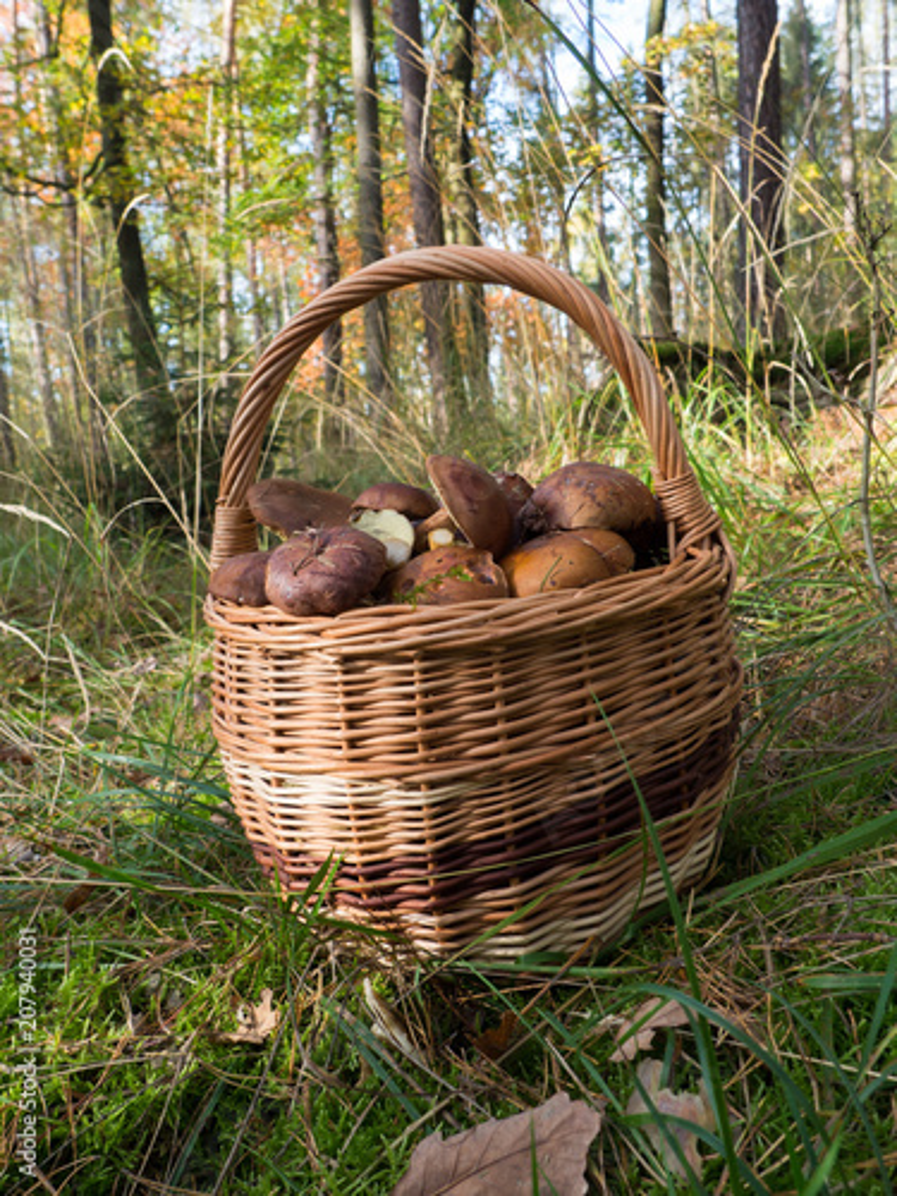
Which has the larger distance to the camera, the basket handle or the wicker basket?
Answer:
basket handle
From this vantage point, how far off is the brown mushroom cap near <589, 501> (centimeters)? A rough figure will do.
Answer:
58
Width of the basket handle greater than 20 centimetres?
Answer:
yep
